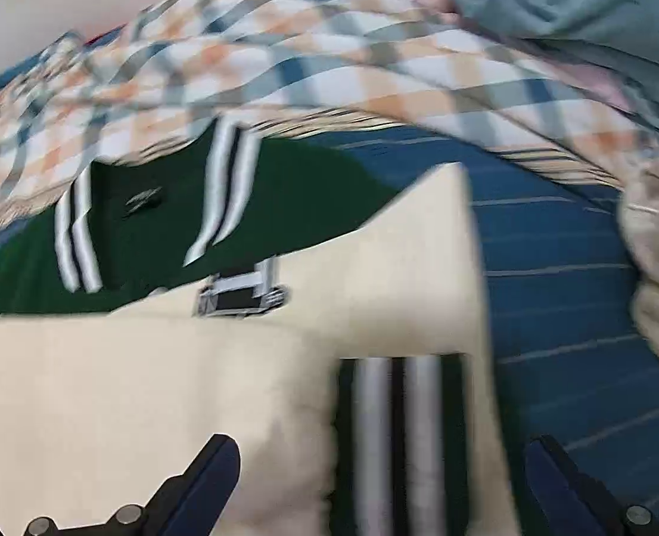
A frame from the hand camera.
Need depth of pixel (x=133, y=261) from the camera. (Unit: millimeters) The depth is 222 millimeters.
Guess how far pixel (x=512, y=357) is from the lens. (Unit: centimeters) Pixel (x=512, y=357) sits about 17.1 centimeters away.
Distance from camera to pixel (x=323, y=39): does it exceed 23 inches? Nope.
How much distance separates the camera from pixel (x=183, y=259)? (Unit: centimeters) About 21.8 centimeters from the camera.
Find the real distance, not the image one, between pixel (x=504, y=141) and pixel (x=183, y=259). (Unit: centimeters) I'd say 24.9 centimeters.
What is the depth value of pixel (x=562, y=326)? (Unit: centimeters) The camera is 17.8 centimeters from pixel (x=562, y=326).
